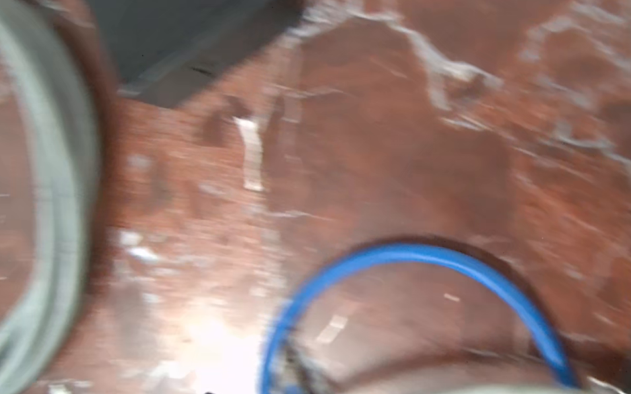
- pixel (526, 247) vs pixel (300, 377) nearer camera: Pixel (526, 247)
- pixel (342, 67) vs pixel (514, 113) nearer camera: Pixel (514, 113)
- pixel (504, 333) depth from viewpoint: 155mm
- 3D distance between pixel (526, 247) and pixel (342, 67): 94mm
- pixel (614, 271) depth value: 139mm
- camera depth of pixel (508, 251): 153mm
